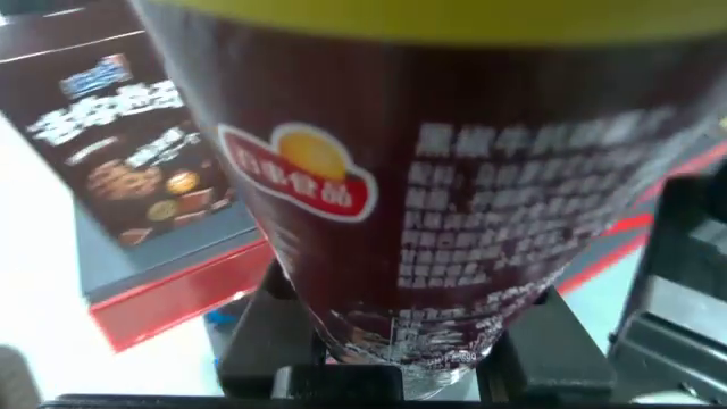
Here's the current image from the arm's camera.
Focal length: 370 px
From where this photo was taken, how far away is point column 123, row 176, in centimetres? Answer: around 20.4cm
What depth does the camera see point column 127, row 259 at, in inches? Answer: around 9.4in
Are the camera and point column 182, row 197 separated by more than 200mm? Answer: yep
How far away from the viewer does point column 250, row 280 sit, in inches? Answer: around 10.2in
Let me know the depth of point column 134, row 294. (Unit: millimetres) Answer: around 226mm
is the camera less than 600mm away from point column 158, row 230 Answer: yep
